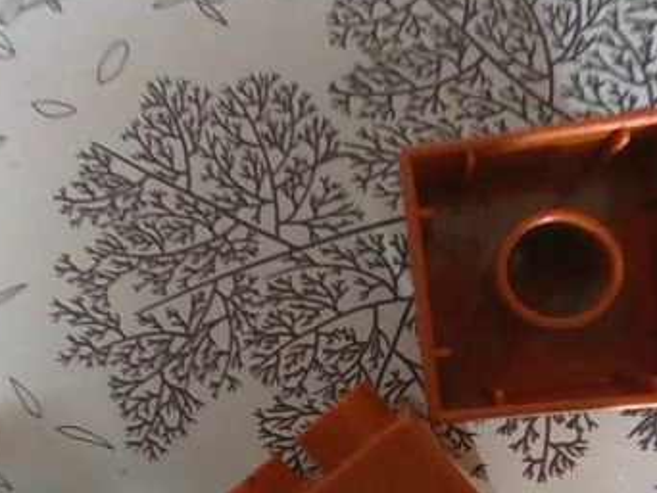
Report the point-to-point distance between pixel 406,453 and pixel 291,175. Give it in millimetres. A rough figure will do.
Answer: 52 millimeters
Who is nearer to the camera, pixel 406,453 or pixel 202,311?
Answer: pixel 406,453
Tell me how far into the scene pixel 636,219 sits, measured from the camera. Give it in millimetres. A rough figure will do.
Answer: 105 millimeters
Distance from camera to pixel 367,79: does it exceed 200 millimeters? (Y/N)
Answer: N
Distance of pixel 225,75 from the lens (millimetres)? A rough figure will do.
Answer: 117 millimeters
